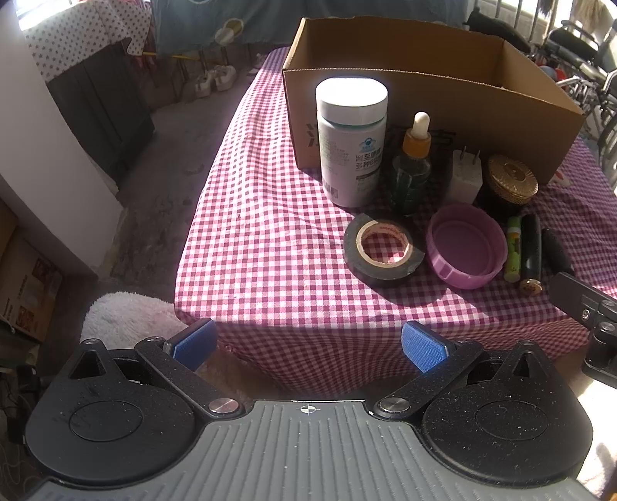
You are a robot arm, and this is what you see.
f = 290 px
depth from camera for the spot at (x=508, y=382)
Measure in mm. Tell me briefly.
Close to 60 millimeters.
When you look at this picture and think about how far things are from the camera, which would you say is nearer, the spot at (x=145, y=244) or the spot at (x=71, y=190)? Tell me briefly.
The spot at (x=71, y=190) is the nearer one.
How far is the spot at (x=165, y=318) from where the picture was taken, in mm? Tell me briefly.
The depth is 239 millimeters.
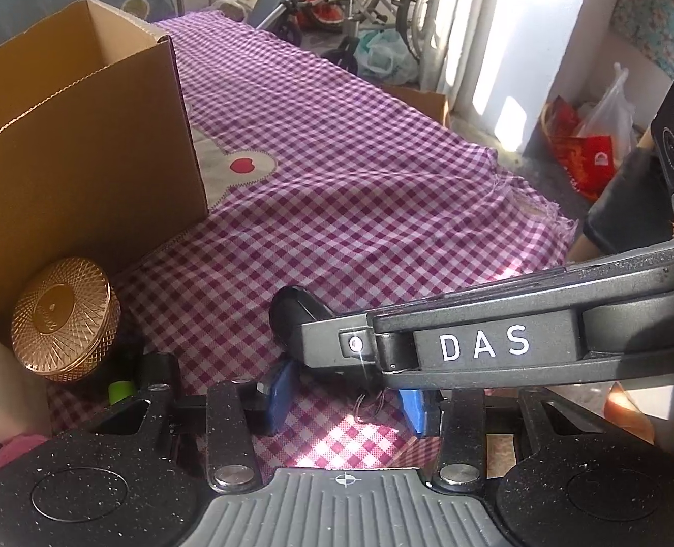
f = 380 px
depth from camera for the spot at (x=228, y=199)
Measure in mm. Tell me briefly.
Close to 218 millimeters.
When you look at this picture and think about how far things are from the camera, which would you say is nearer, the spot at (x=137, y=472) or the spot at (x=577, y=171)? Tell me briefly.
The spot at (x=137, y=472) is the nearer one.
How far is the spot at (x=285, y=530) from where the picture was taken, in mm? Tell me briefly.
The depth is 49 millimeters.
